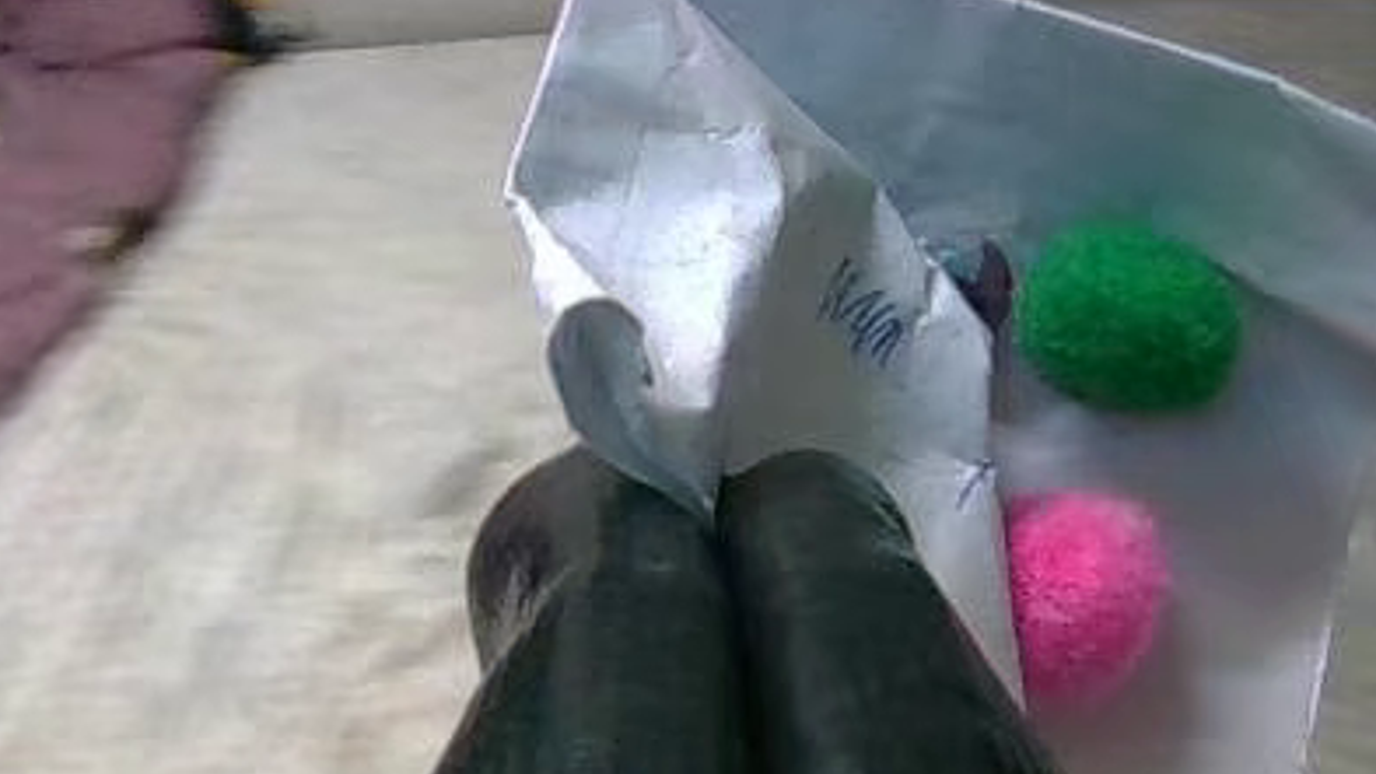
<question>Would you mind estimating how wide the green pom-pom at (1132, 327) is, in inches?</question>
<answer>~0.8 in.</answer>
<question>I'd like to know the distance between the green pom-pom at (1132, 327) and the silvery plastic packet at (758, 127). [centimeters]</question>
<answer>~4.3 cm.</answer>
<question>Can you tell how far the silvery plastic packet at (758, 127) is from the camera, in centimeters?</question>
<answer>~11.1 cm.</answer>
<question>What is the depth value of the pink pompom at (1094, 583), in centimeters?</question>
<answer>~13.0 cm.</answer>
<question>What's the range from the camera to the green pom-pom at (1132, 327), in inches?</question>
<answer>~5.1 in.</answer>
